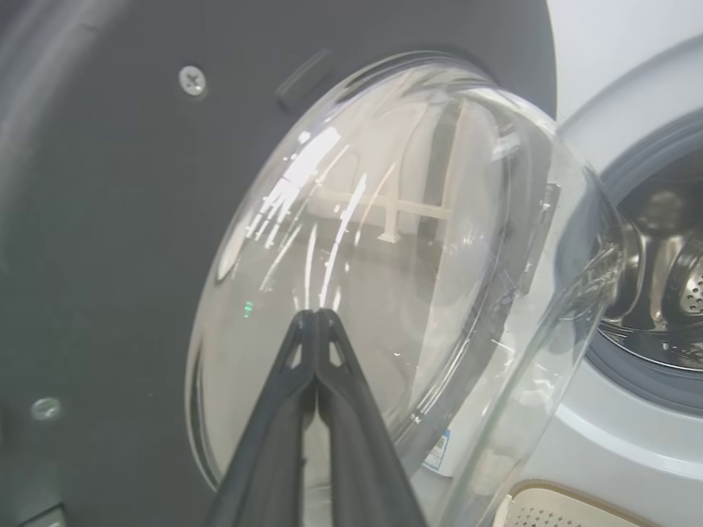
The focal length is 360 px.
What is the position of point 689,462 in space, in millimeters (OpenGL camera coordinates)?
(385, -228, -424)

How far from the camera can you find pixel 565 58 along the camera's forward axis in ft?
1.082

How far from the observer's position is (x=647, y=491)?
0.450 meters

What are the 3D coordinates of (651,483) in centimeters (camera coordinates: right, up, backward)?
(35.8, -26.3, -44.5)

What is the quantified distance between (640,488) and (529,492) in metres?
0.126

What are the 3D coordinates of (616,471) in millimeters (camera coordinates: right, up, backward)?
(323, -255, -459)

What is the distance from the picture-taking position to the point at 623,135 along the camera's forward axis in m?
0.339

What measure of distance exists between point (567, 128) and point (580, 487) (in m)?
0.451

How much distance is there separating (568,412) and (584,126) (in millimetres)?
338

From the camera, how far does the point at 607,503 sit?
47.3 centimetres

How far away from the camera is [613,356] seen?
16.62 inches

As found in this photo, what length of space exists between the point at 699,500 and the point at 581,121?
45.6 cm

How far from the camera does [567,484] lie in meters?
0.493

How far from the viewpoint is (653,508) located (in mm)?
455

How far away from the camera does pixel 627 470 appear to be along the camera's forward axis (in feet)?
1.479

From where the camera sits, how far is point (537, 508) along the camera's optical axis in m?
0.497
